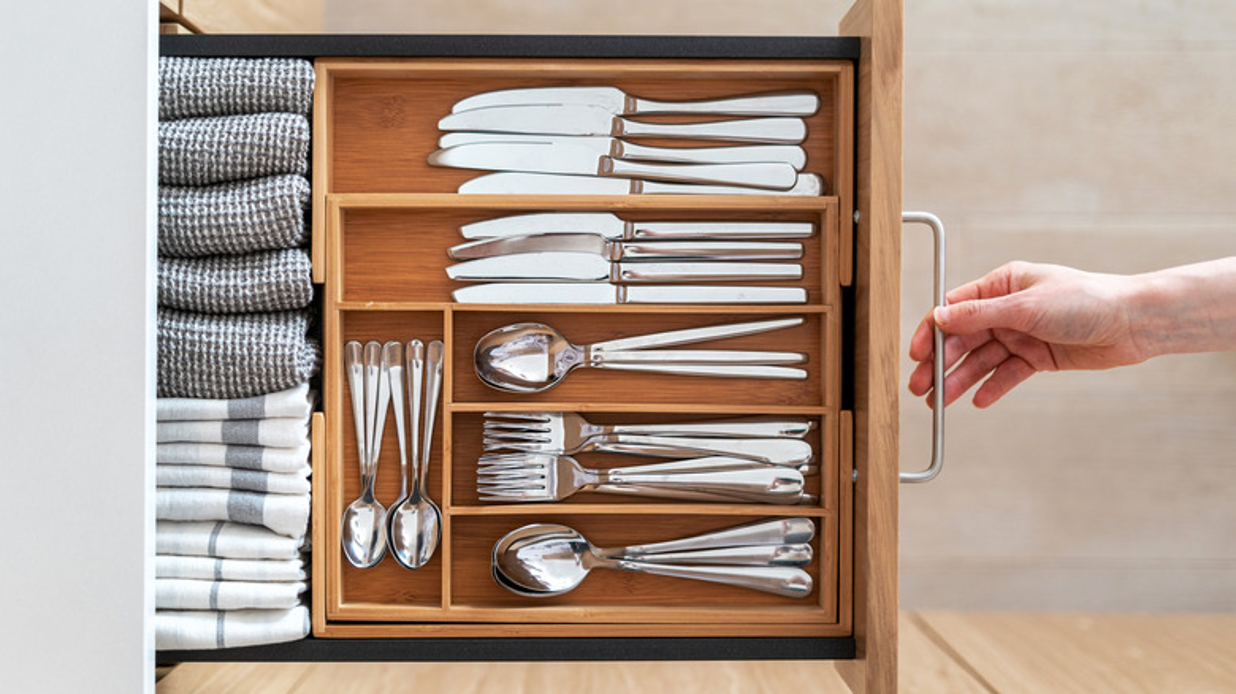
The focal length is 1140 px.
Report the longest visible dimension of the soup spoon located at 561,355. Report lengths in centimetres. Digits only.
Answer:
20.5
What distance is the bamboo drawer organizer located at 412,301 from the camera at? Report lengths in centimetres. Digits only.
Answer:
71.9
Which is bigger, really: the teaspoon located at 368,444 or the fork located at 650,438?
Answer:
fork
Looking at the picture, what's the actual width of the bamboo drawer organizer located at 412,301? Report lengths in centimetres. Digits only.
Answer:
38.1
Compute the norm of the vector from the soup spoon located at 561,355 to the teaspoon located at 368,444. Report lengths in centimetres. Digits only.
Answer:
13.1
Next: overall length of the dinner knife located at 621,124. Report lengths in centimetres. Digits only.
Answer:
22.6
